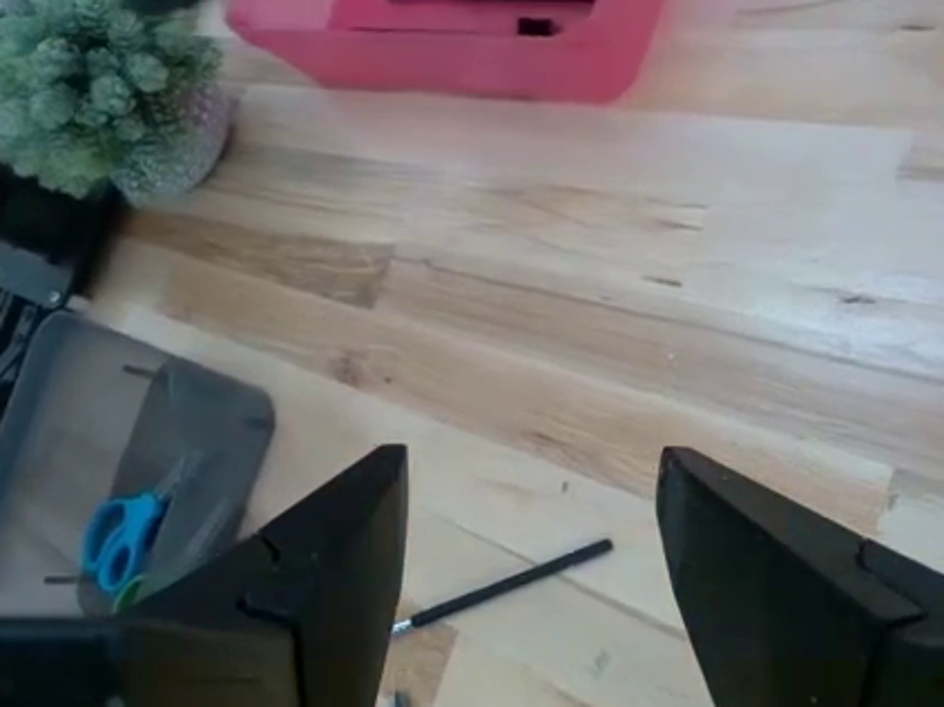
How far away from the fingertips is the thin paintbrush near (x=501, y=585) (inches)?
It measures 9 inches.
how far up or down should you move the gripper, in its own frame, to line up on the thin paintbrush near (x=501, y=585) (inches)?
Move 6 inches down.
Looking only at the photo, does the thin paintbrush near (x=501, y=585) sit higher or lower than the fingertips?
The thin paintbrush near (x=501, y=585) is lower in the photo.
